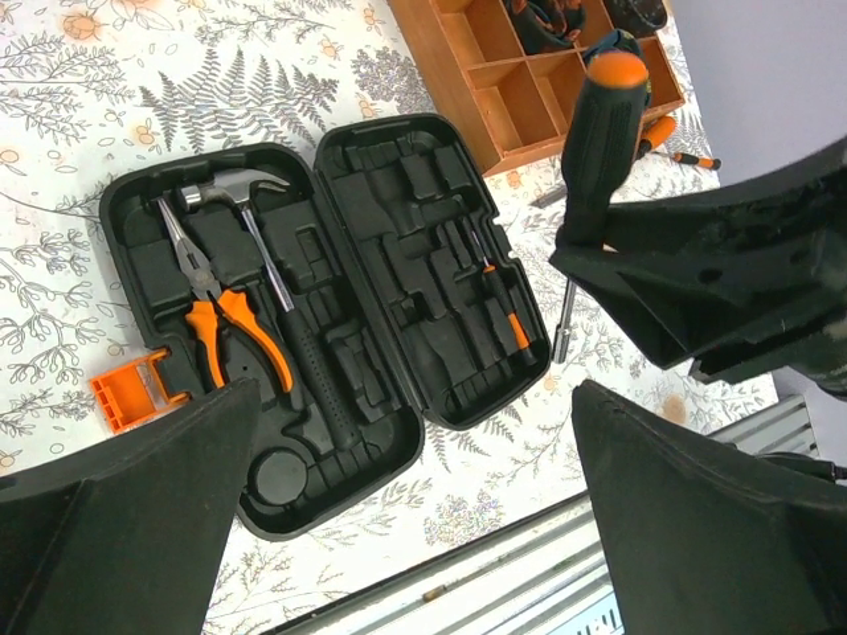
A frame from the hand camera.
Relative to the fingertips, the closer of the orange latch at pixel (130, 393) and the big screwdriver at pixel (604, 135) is the big screwdriver.
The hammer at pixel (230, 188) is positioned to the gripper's left.
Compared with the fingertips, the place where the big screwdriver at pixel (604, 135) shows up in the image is higher.
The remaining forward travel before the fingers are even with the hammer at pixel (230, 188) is 214 millimetres.
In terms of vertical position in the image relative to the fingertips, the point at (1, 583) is further down.
